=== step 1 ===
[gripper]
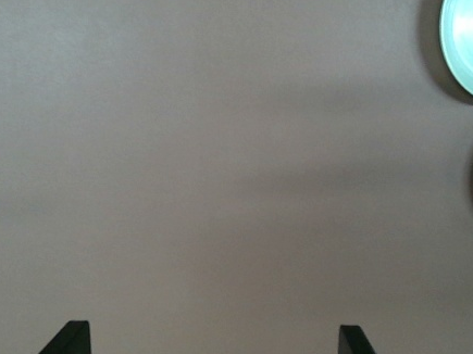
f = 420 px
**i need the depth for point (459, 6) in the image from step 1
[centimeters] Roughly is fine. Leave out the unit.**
47

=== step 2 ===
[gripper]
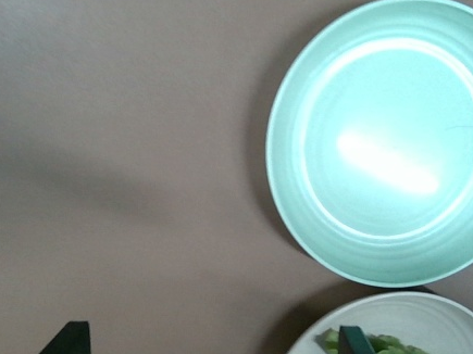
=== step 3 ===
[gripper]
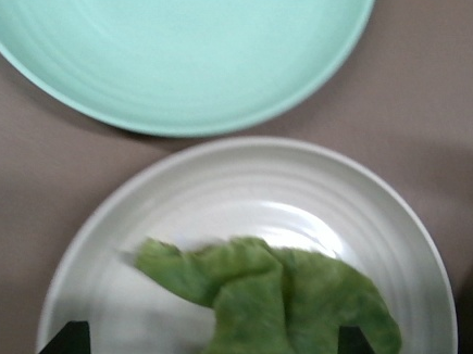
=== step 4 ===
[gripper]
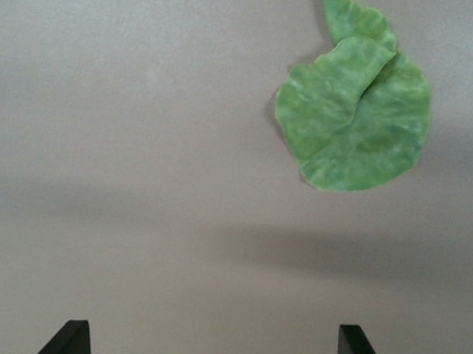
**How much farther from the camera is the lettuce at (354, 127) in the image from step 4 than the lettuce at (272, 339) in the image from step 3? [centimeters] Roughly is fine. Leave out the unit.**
12

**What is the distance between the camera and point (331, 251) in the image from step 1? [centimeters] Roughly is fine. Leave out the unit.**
55

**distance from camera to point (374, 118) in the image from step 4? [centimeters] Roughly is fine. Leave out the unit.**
31

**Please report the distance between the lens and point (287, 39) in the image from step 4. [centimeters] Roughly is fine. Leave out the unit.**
30

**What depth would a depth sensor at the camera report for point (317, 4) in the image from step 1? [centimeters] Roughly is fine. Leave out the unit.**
47

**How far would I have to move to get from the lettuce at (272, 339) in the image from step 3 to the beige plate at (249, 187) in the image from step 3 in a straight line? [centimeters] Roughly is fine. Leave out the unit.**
7

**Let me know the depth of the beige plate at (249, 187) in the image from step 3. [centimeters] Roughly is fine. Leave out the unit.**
21

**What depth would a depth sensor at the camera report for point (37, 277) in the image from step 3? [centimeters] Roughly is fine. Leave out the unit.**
20

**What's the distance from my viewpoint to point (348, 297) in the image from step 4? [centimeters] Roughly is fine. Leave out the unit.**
34

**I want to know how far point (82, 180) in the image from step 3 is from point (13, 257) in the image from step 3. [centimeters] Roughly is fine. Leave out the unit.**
5

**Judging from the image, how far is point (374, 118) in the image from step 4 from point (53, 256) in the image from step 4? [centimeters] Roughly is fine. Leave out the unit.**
28

